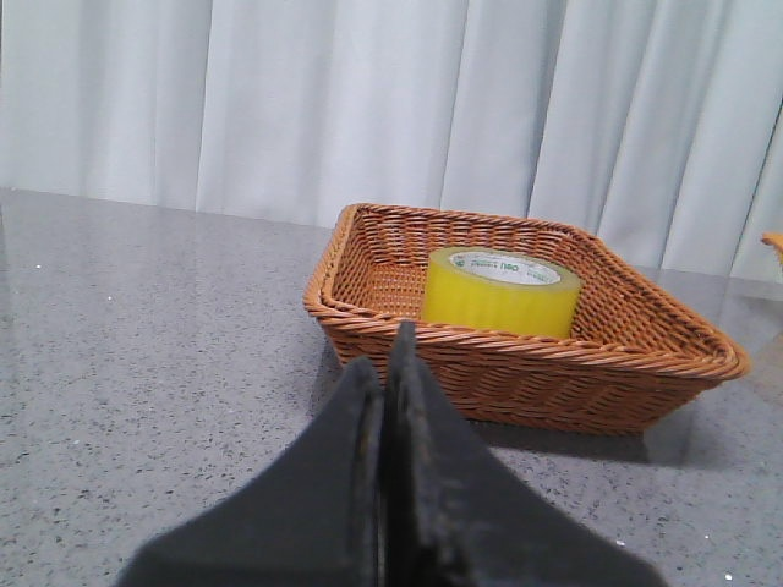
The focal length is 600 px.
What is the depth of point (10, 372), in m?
0.340
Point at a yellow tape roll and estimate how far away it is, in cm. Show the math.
Position in the image: (480, 287)
Edges: (427, 280), (576, 301)
Size in the image = sqrt((576 - 427)^2 + (301 - 280)^2) = 150 px
Real size: about 10.4 cm
Distance = focal length * real size / size in the image = 600 * 10.4 / 150 = 41.6 cm
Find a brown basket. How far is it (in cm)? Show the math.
Position in the image: (640, 354)
Edges: (305, 294), (742, 350)
Size in the image = sqrt((742 - 305)^2 + (350 - 294)^2) = 441 px
Real size: about 23.8 cm
Distance = focal length * real size / size in the image = 600 * 23.8 / 441 = 32.4 cm
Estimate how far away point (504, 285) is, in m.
0.398
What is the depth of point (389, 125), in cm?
75.2
